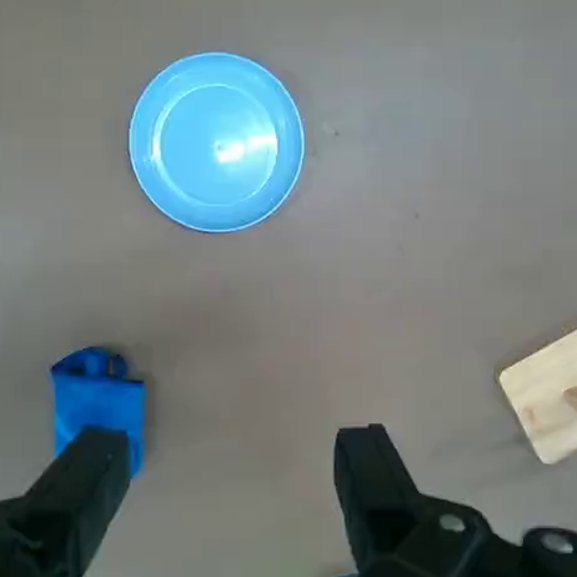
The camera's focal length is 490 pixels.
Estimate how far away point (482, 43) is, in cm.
55.8
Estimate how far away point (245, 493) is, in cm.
66.2
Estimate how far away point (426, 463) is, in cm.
66.2
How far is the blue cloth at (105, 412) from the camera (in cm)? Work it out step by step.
True span ≈ 10.8 cm
Opposite edges: (54, 412), (145, 412)
Span in the image = 145 - 54 = 91 px
Distance from the camera = focal length × true span / span in the image = 490 × 10.8 / 91 = 58.2 cm
